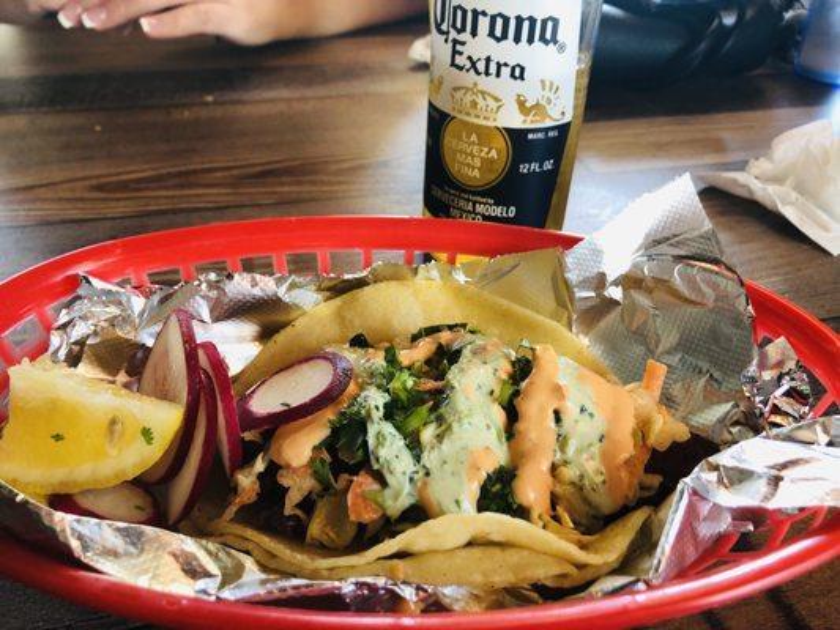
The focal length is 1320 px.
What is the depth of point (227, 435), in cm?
38.2
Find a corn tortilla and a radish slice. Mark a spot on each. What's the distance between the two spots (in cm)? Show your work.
Corn tortilla: pixel (408, 318), depth ≈ 43.8 cm
Radish slice: pixel (174, 386), depth ≈ 40.0 cm
Difference across the image ≈ 7.4 cm
Depth difference = 43.8 − 40.0 = 3.8 cm
Total distance = √(difference across the image² + depth difference²) = √(7.4² + 3.8²) = 8.3 cm
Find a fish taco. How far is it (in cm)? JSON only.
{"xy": [442, 446], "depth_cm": 37.4}
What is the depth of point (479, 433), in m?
0.376
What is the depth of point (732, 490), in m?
0.370
